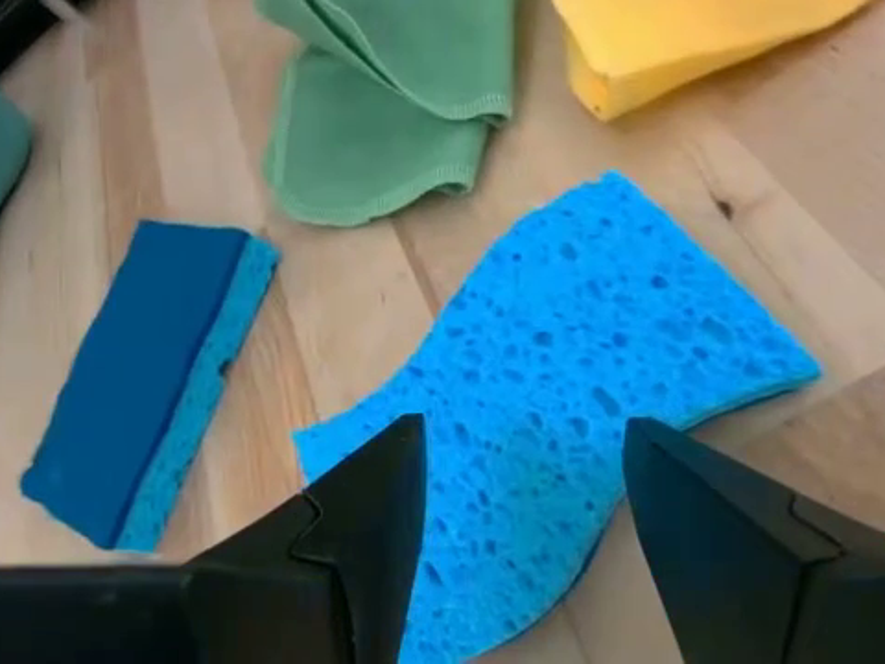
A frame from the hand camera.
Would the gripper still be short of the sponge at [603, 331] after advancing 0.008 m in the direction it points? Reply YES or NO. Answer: YES
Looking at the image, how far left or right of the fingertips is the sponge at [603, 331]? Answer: right by 1.6 cm
